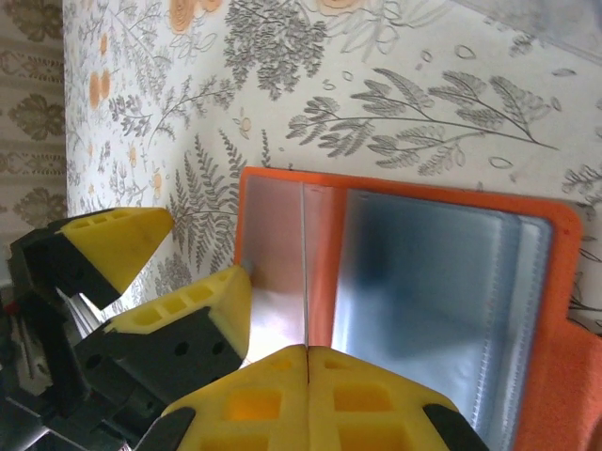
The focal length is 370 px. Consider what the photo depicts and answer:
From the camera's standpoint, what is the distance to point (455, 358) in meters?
0.115

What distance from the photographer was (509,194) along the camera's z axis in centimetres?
10.8

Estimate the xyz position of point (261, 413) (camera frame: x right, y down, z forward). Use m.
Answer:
(-0.008, 0.037, 0.072)

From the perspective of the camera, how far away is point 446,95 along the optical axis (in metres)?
0.120

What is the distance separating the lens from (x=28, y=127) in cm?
54.7

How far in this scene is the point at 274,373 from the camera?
0.249 ft

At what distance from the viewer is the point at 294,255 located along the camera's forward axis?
16.8 centimetres

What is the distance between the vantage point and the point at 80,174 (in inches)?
18.38

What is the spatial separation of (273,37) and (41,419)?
19.4cm

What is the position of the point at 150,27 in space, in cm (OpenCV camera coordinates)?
(-11.9, -15.4, 28.3)

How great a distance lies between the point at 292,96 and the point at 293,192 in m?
0.047

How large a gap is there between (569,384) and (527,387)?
0.034 feet

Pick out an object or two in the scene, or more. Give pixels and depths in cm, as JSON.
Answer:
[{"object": "orange card holder", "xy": [564, 366], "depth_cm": 9.6}]

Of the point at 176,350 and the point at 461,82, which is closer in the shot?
the point at 461,82

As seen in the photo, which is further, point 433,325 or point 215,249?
point 215,249

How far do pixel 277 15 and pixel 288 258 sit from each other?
0.118 metres

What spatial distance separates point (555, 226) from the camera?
9.5 centimetres

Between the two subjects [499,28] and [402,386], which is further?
[499,28]
